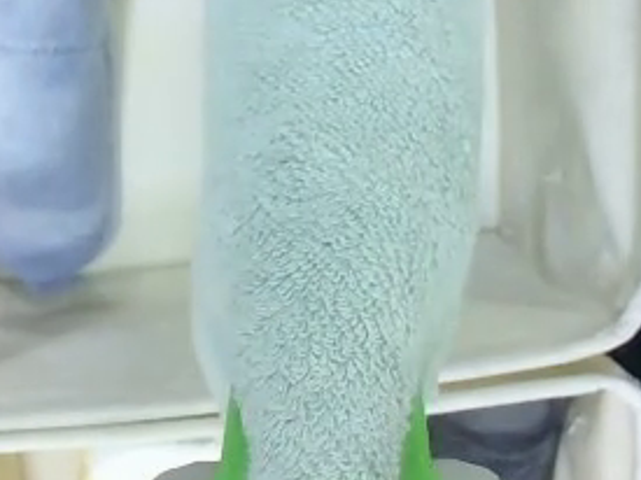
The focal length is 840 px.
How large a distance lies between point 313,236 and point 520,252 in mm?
276

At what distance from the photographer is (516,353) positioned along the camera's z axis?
0.974 feet

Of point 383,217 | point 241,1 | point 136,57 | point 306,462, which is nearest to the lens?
point 306,462

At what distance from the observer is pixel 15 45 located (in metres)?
0.250

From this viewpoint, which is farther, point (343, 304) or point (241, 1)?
point (241, 1)

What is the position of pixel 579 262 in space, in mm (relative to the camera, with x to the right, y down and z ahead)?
(107, 10, 339)

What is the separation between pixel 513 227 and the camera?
40.0 centimetres

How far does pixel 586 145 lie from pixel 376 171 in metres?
0.213

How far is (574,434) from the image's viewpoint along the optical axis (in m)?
0.362

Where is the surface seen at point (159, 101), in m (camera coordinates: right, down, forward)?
(-0.074, -0.063, 0.380)

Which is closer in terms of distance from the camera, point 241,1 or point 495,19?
point 241,1

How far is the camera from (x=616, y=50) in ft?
0.962

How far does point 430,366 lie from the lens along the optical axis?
0.131 m

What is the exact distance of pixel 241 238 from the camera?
135mm

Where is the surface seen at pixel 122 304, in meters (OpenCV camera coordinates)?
(-0.085, 0.028, 0.359)

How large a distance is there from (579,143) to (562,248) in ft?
0.159

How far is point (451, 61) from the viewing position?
152mm

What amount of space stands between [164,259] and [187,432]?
0.457ft

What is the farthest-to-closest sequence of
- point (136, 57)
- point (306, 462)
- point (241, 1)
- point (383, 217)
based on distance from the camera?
point (136, 57) → point (241, 1) → point (383, 217) → point (306, 462)

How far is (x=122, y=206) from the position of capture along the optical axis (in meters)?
0.389

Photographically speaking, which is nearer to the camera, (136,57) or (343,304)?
(343,304)

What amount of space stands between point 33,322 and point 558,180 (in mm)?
229

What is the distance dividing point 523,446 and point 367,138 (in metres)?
0.267
